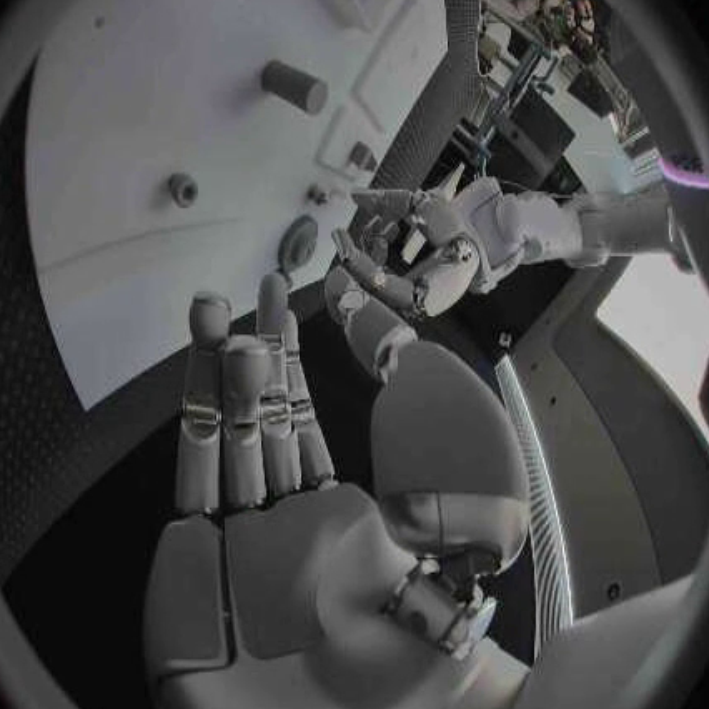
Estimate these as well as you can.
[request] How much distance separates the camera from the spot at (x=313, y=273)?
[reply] 362 millimeters
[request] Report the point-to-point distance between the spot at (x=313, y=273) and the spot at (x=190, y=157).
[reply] 282 millimeters
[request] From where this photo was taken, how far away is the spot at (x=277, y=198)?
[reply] 174 millimeters
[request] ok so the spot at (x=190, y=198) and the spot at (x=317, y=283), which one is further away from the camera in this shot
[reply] The spot at (x=317, y=283)
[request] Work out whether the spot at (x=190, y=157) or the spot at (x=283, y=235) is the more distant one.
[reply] The spot at (x=283, y=235)
